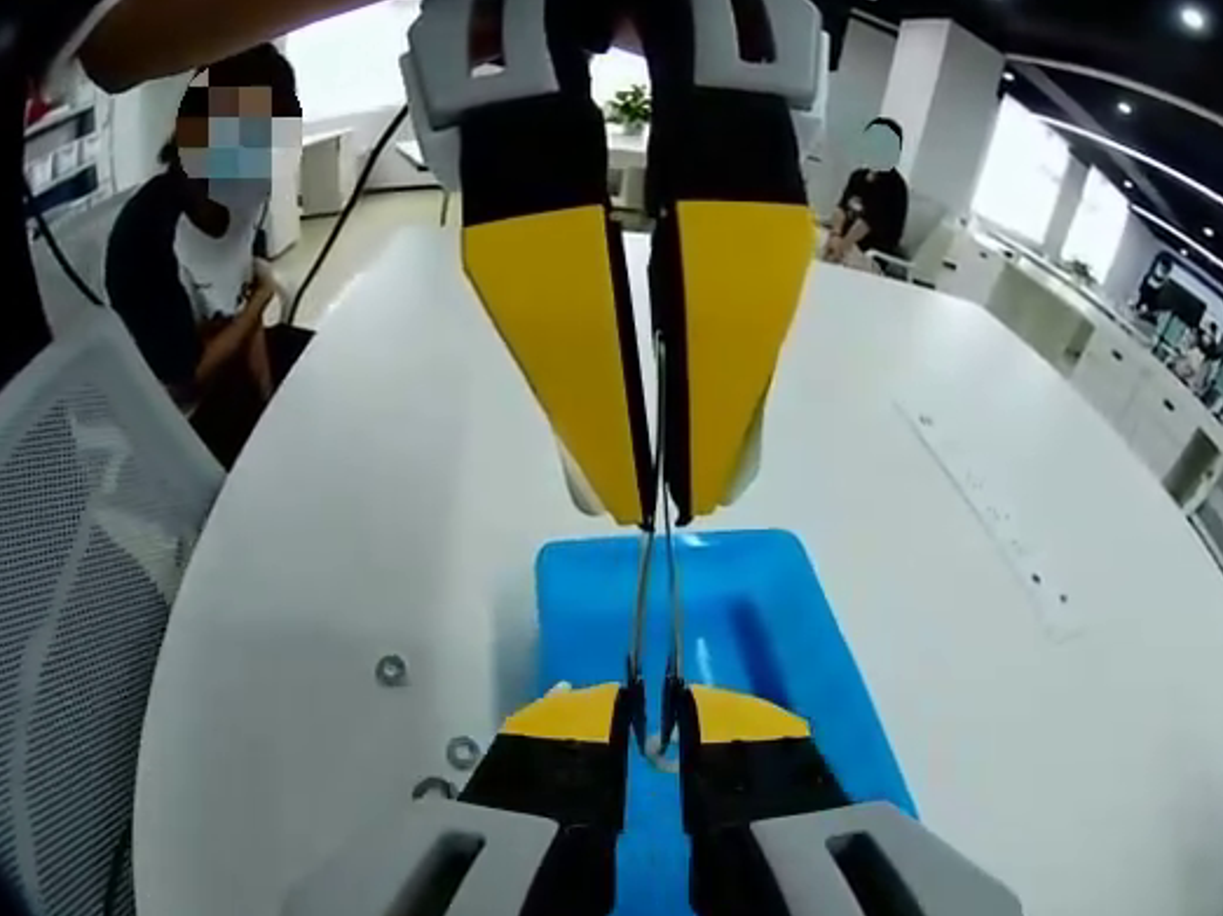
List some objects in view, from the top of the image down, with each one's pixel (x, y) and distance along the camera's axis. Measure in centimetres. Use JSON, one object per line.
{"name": "green potted plant", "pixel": [629, 108], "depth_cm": 246.6}
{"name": "white cabinet", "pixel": [329, 160], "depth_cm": 264.6}
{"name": "white cabinet", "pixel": [282, 221], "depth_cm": 225.7}
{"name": "white cabinet", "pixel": [968, 270], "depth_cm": 256.2}
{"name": "metal nut", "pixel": [390, 671], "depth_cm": 19.0}
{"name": "metal nut", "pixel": [462, 753], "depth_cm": 17.1}

